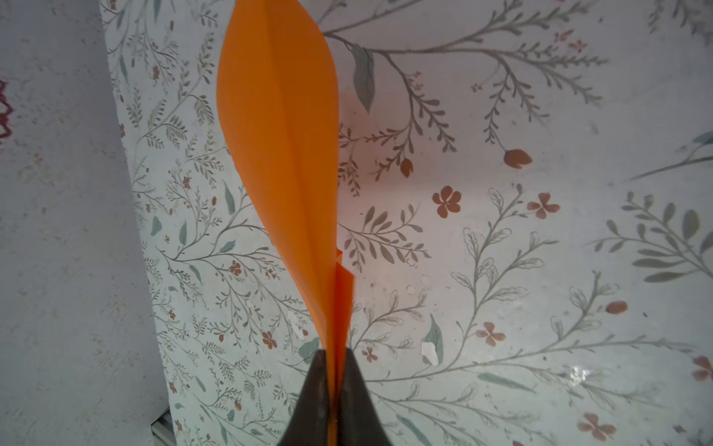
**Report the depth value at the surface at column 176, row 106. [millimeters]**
I'd say 261 mm.

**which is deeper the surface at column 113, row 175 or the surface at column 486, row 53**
The surface at column 113, row 175 is deeper.

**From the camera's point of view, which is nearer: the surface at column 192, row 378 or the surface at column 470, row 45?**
the surface at column 470, row 45

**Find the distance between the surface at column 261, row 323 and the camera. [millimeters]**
The camera is 252 mm from the surface at column 261, row 323.

